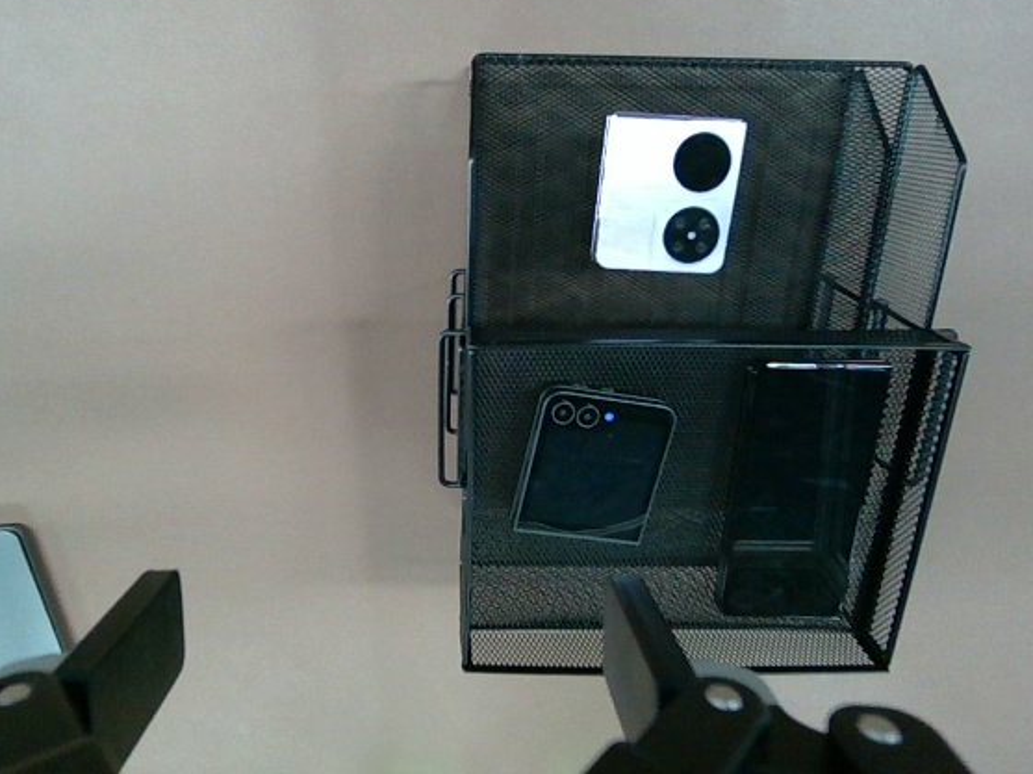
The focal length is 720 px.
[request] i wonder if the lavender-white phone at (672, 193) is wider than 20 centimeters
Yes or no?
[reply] No.
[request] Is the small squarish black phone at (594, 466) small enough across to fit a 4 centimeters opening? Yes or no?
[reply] No.
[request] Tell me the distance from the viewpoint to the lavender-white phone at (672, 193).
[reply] Somewhere near 38.6 centimeters.
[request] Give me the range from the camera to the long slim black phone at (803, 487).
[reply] The depth is 39.1 centimeters.
